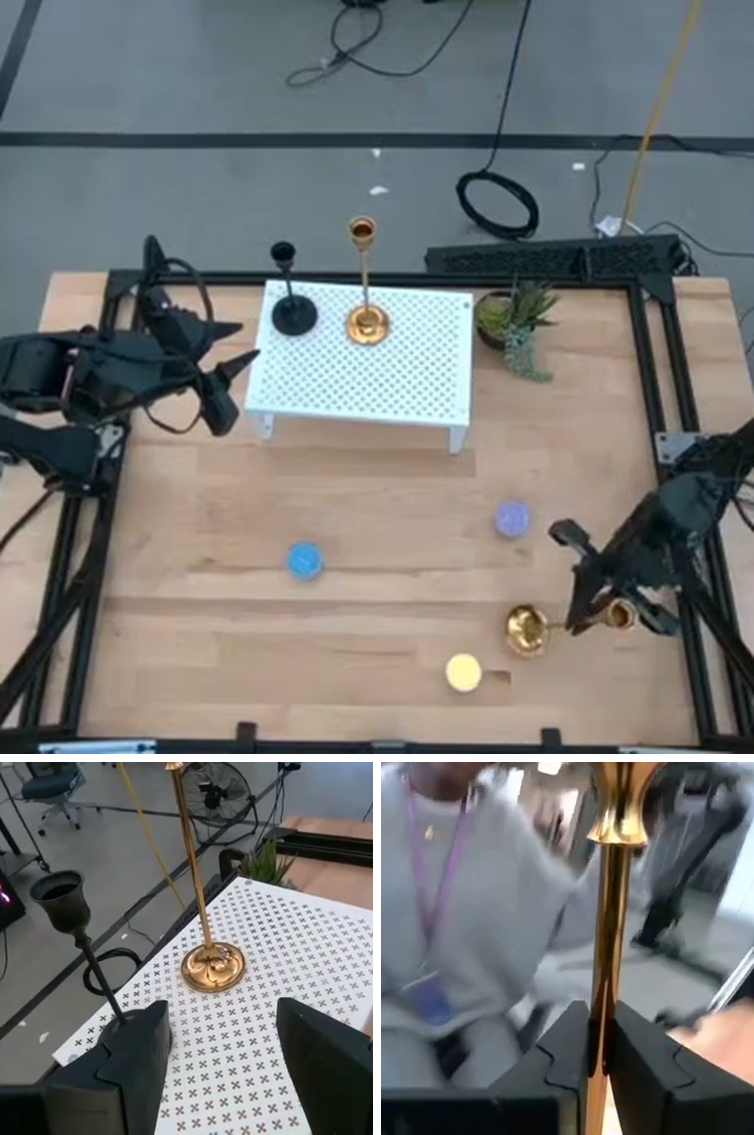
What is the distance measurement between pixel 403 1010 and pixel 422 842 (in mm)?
256

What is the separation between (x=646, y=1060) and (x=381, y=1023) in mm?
543

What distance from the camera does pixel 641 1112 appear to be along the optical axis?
0.235 feet

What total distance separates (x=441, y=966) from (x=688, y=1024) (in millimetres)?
386

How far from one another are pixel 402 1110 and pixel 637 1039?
0.054 m

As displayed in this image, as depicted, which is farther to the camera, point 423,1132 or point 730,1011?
point 730,1011

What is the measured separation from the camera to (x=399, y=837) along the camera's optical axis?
1.517 ft

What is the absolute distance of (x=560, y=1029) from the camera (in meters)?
0.083

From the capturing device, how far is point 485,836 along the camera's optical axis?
1.699ft

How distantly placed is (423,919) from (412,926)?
1.8 cm

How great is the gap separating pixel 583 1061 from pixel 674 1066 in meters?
0.017

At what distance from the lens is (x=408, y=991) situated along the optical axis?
0.543m

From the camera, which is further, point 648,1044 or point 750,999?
point 750,999

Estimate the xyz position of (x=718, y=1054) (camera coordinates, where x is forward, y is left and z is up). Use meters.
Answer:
(0.485, -0.203, -0.142)

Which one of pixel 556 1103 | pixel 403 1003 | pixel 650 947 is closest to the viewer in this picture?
pixel 556 1103

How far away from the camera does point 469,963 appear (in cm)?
56.7

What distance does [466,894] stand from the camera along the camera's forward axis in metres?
0.521

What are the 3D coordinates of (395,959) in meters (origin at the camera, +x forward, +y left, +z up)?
(0.509, 0.248, -0.016)

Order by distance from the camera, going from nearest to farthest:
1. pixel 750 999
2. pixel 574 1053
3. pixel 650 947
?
pixel 574 1053 < pixel 750 999 < pixel 650 947

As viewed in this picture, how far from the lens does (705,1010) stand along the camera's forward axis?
2.004 feet

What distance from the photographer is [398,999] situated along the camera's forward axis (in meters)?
0.541

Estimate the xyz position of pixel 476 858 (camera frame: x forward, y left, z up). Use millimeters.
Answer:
(517, 132, 130)

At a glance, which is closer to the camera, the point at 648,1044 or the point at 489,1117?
the point at 489,1117
